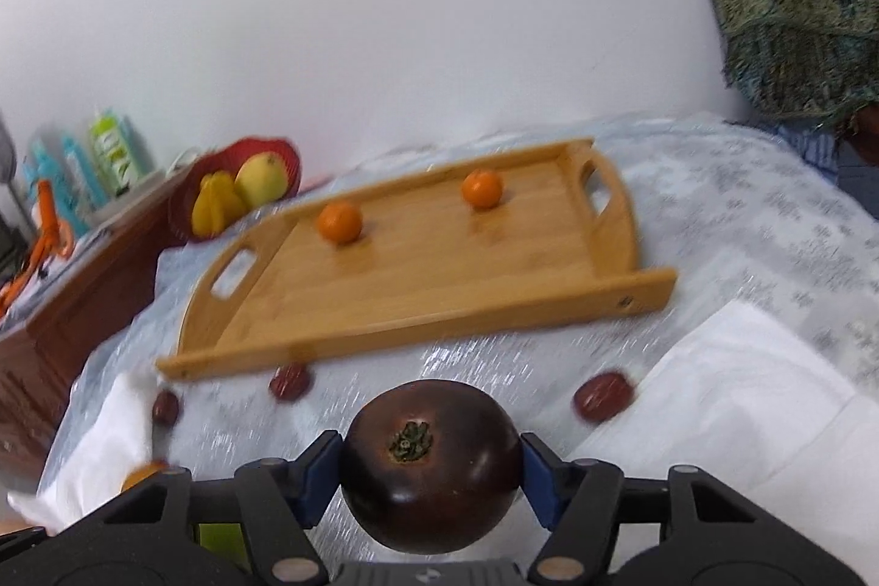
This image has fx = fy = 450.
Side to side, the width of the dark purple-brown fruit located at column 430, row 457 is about 5.3 cm.
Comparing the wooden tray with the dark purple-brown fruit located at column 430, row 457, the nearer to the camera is the dark purple-brown fruit.
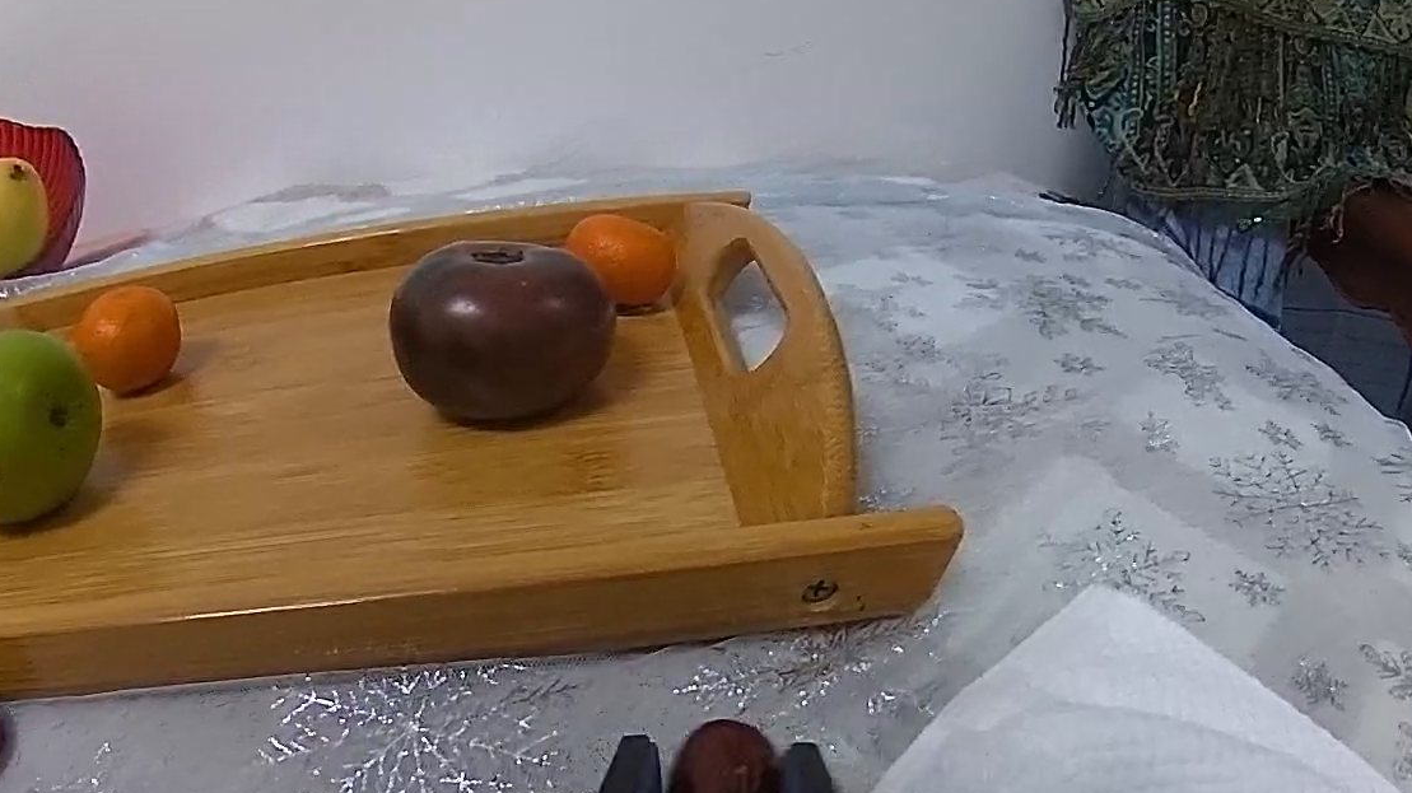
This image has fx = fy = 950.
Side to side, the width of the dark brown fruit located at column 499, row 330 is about 6.3 cm.
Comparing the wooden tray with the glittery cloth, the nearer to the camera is the wooden tray.
